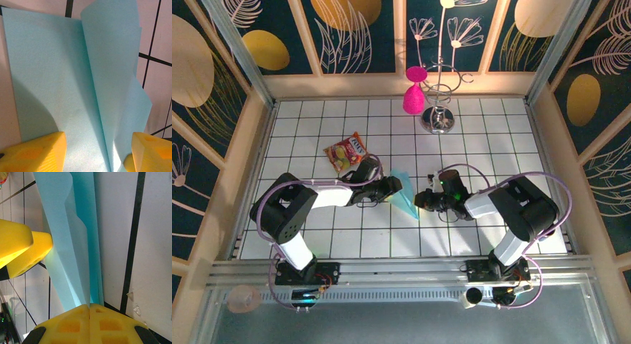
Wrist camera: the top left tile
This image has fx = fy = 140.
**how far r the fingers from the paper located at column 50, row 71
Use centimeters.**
Roughly 5.2 centimetres.

